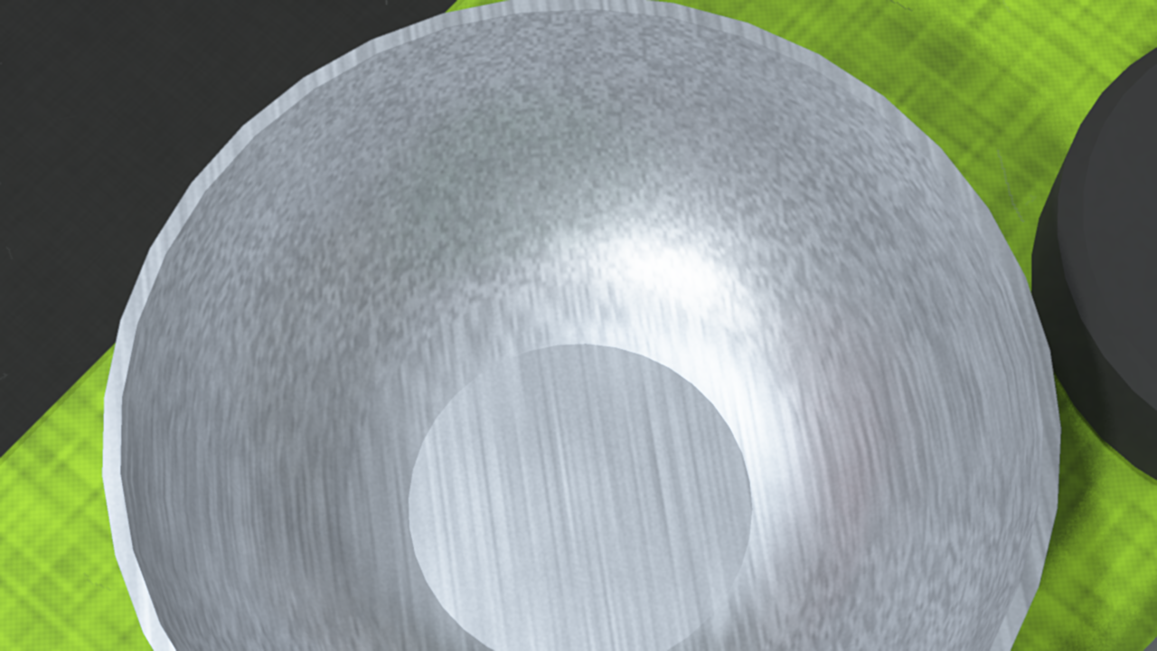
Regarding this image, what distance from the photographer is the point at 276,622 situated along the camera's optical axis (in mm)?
416

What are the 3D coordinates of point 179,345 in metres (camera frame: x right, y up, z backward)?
(-0.072, -0.004, -0.414)

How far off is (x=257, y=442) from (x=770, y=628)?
103mm

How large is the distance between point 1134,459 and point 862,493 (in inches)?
2.16

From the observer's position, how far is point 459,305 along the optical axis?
45.4 cm

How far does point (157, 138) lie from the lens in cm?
131.4

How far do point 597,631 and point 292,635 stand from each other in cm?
5.8

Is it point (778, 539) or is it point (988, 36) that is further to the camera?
point (988, 36)

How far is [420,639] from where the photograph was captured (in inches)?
16.96

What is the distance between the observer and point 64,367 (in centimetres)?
126.2

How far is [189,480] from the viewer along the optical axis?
1.355ft

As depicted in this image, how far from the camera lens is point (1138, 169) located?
0.435 meters

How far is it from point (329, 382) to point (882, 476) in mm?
107

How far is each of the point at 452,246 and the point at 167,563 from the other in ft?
0.298

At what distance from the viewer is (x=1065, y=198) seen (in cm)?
43.6

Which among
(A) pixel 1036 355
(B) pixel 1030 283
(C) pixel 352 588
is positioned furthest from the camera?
(B) pixel 1030 283

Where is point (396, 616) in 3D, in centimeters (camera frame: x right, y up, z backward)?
(-3.4, -5.5, -43.2)

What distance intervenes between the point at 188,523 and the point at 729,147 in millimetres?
125

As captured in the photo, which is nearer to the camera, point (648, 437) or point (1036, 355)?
point (1036, 355)

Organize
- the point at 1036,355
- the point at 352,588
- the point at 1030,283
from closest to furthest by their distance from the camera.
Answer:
the point at 1036,355 → the point at 352,588 → the point at 1030,283

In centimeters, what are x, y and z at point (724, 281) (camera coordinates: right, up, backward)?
(2.9, 0.9, -45.2)

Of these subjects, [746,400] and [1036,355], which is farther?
[746,400]

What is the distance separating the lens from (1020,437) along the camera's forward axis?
402 millimetres
